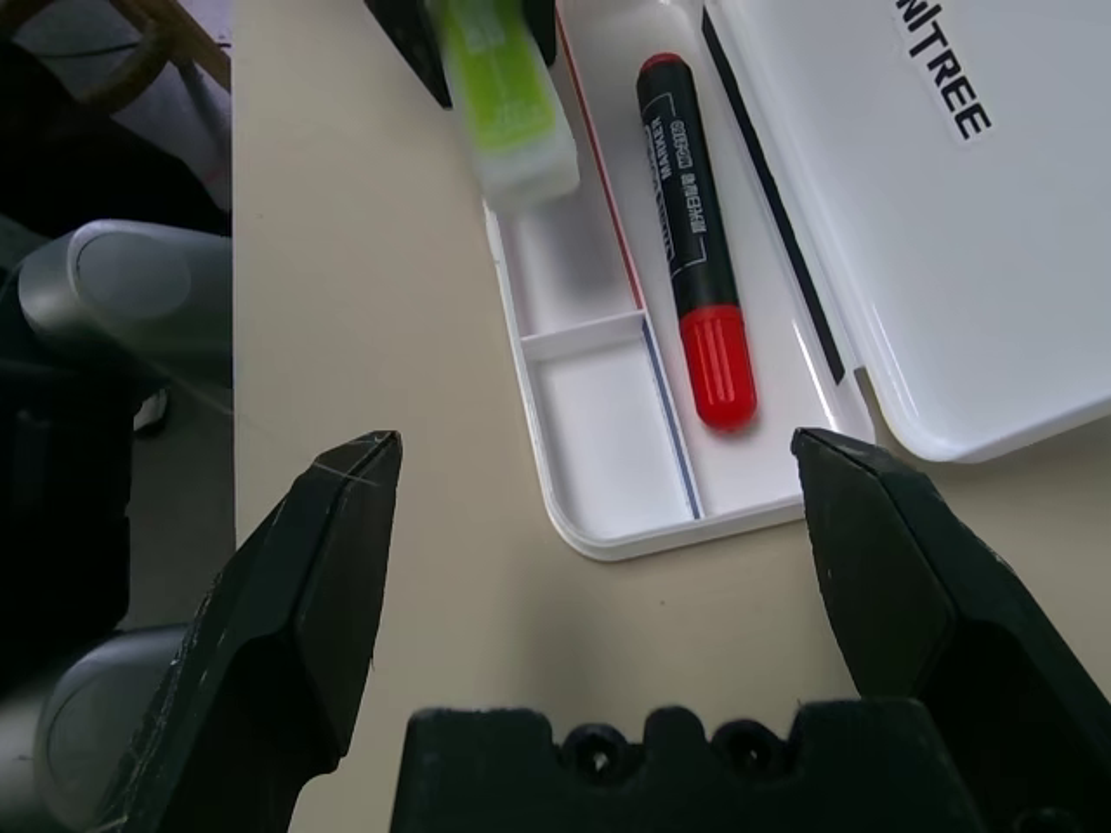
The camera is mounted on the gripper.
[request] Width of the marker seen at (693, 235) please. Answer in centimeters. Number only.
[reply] 1.6
